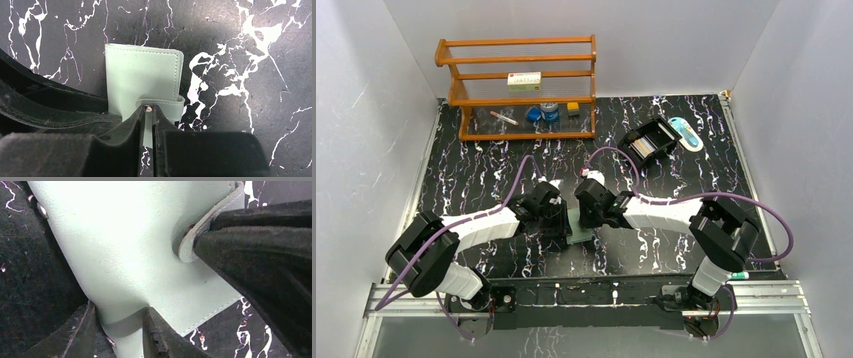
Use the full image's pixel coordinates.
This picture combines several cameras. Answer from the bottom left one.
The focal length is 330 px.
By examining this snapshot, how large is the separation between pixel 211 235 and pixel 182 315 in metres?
0.050

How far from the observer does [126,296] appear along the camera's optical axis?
0.458ft

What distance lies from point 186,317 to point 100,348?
1.76 inches

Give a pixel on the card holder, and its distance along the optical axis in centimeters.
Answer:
[141,221], 12.6 centimeters

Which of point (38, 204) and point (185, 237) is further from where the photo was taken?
point (185, 237)

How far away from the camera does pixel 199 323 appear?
16.9cm

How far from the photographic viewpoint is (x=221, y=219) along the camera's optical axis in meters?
0.134

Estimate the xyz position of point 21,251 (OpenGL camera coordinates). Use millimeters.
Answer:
(-52, 7, -123)

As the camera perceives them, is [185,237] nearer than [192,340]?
Yes

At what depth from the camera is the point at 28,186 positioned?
115mm

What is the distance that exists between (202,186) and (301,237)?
0.047 metres

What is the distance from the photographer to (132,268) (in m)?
0.133

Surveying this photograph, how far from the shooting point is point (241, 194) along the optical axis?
147 millimetres

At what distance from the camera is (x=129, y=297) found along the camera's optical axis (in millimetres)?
140

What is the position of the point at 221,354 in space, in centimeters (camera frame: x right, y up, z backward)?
(4.2, -5.5, -22.1)

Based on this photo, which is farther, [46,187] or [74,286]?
[74,286]

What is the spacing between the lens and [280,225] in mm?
119
